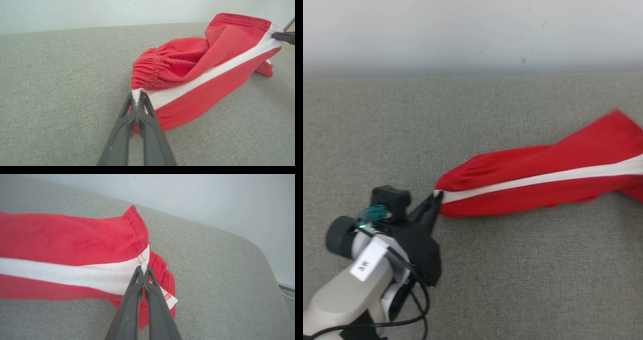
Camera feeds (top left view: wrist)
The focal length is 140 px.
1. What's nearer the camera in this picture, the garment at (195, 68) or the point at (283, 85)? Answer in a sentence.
Comparing the garment at (195, 68) and the point at (283, 85), the smaller distance from the camera belongs to the garment at (195, 68).
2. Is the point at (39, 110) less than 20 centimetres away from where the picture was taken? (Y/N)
Y
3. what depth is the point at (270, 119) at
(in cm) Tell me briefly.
The depth of the point at (270, 119) is 21.1 centimetres.
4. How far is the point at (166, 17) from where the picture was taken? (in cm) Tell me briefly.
The point at (166, 17) is at a depth of 52.0 centimetres.
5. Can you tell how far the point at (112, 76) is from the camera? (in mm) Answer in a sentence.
The camera is separated from the point at (112, 76) by 185 millimetres.
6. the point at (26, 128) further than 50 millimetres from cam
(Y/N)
Y
